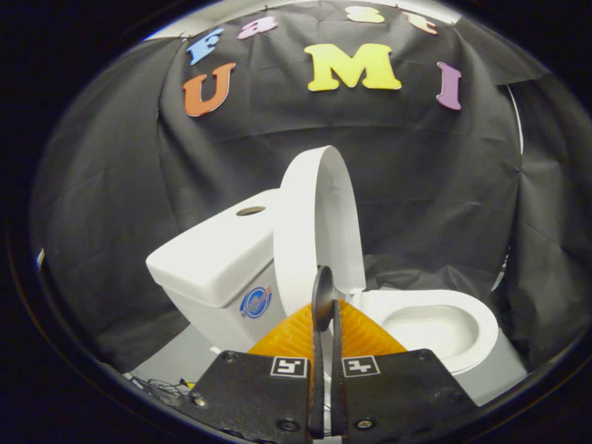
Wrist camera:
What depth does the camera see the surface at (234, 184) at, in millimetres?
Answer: I'd estimate 949 mm.
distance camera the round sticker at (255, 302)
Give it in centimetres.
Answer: Estimated at 20.2 cm.
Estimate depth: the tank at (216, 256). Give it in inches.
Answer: The depth is 7.6 in.
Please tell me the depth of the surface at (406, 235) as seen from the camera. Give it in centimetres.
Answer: Its depth is about 90.8 cm.
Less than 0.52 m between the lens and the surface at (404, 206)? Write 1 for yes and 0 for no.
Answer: 0
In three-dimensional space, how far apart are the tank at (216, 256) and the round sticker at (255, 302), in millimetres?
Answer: Just about 72 mm.
